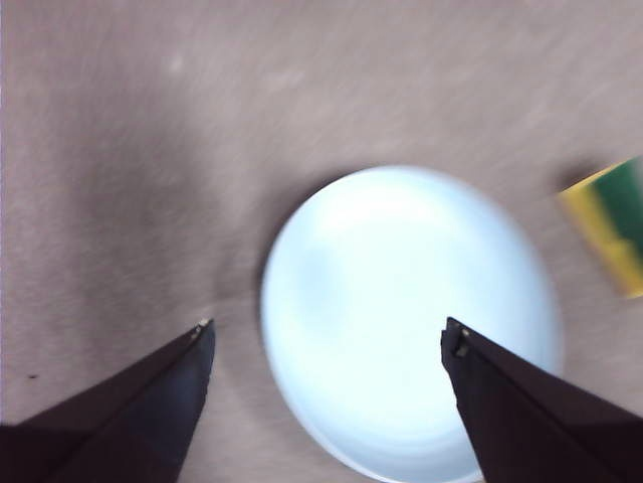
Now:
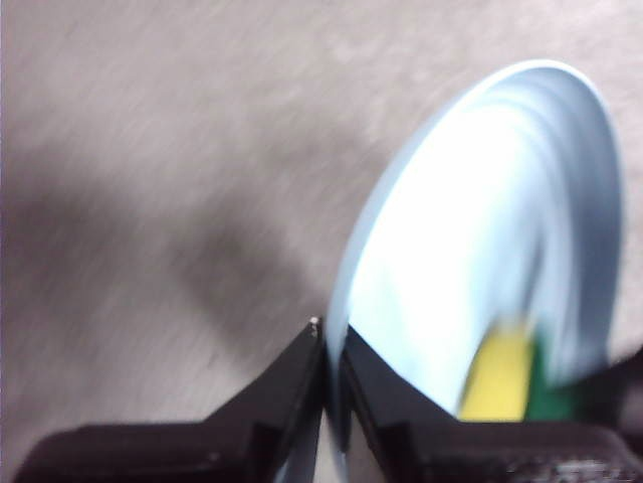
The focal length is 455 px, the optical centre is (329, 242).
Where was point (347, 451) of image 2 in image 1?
on the gripper
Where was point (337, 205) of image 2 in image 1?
[512, 163]
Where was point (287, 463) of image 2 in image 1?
on the gripper
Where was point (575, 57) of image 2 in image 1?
out of view
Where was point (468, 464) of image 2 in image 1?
on the gripper
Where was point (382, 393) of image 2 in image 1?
on the gripper
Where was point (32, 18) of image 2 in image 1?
out of view
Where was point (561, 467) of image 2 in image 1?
on the gripper
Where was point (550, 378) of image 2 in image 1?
out of view
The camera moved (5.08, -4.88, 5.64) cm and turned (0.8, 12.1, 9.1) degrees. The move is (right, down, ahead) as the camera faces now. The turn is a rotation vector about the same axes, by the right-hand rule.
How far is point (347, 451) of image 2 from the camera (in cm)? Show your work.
Match in image 1: it moves with the camera, so can't triangulate
Estimated depth: about 10.5 cm
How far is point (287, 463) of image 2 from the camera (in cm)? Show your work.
Match in image 1: it moves with the camera, so can't triangulate
Estimated depth: about 7.8 cm
